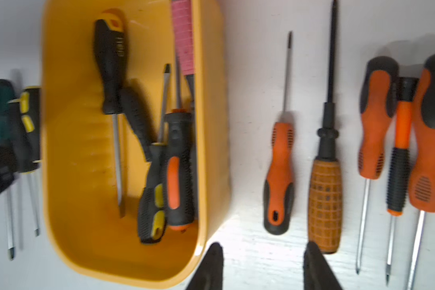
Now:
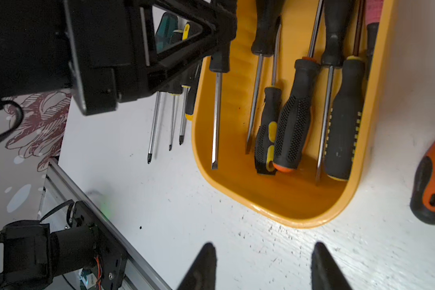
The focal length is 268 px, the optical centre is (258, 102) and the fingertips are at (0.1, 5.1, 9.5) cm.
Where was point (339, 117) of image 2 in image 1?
[193, 164]
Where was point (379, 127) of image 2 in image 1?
[233, 159]
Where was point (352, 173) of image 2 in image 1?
[200, 213]
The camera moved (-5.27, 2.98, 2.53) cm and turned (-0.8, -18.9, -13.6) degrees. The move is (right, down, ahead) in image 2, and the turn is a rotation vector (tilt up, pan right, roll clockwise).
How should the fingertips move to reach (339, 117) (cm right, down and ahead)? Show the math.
Match in image 1: (193, 164)
Lens distortion: small
Without the rotation = (193, 164) rotated by (0.8, 18.9, 13.6) degrees = (270, 152)
Disparity in x = 270 − 339 = -69 px
Pixels from centre = 270 − 258 = 12 px
Depth = (focal length × move right − pixels from centre × move ahead) ÷ disparity = (268 × (-5.27) − 12 × 2.53) ÷ (-69) = (-1412.36 − 30.36) ÷ (-69) = -1442.72 ÷ (-69) = 20.9 cm
Right of the camera = (x − centre x) × depth ÷ focal length = (339 − 258) × 20.9 ÷ 268 = 6.3 cm
Down from the camera = (y − centre y) × depth ÷ focal length = (117 − 102) × 20.9 ÷ 268 = 1.2 cm
Offset = (right, down, depth) − fingertips = (6.3, 1.2, 20.9) − (0.1, 5.1, 9.5) = (6.2, -3.9, 11.4) cm
Is that point where the fingertips would close? no
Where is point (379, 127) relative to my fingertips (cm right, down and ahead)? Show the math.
Match in image 1: (233, 159)
Lens distortion: small
Without the rotation = (233, 159) rotated by (0.8, 18.9, 13.6) degrees = (309, 159)
Disparity in x = 309 − 379 = -70 px
Pixels from centre = 309 − 258 = 51 px
Depth = (focal length × move right − pixels from centre × move ahead) ÷ disparity = (268 × (-5.27) − 51 × 2.53) ÷ (-70) = (-1412.36 − 129.03) ÷ (-70) = -1541.39 ÷ (-70) = 22.0 cm
Right of the camera ≈ 9.9 cm
Down from the camera ≈ 1.9 cm
Offset = (right, down, depth) − fingertips = (9.9, 1.9, 22.0) − (0.1, 5.1, 9.5) = (9.8, -3.2, 12.5) cm
Is that point where the fingertips would close? no
